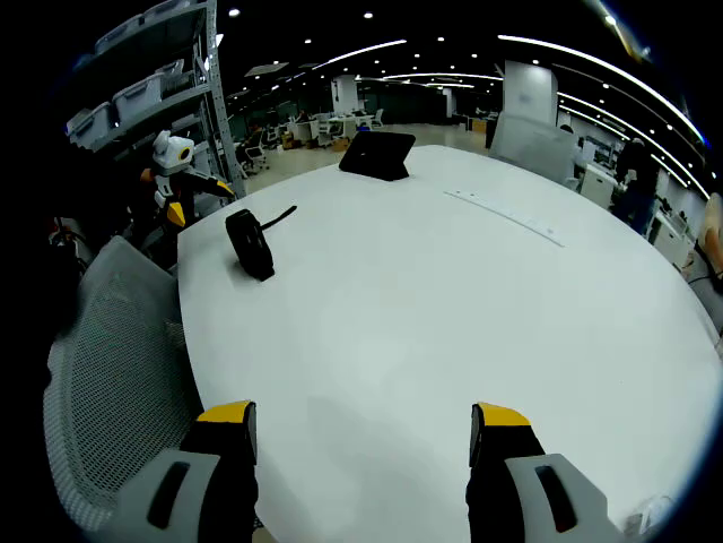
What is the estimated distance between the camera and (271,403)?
0.627 ft

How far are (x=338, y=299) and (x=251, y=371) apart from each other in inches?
5.06

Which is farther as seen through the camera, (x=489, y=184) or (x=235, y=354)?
(x=489, y=184)

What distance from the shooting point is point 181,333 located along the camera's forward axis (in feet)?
0.944

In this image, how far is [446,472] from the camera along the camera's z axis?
0.137 meters

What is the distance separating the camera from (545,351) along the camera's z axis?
198mm

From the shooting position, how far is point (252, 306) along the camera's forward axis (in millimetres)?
282

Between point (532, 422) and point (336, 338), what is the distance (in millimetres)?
213

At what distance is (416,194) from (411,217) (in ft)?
0.353

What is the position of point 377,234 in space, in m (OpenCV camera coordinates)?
(0.022, -0.080, 0.368)

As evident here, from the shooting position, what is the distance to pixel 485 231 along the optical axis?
360 millimetres

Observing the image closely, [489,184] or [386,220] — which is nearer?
[386,220]

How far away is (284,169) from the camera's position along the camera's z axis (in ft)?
10.444

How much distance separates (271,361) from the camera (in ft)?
0.735

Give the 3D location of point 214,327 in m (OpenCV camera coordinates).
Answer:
(-0.191, 0.053, 0.260)

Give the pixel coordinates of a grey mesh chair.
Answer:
[114,341]

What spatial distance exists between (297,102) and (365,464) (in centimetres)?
672.1
